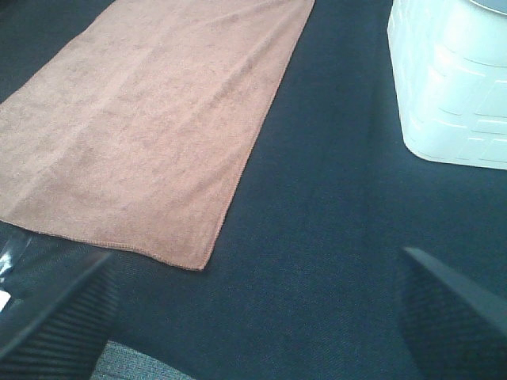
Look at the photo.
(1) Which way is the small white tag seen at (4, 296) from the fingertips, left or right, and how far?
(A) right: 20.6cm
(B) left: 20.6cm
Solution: B
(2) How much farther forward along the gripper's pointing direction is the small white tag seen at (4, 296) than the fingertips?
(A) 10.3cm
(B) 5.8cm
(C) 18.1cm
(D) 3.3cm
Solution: C
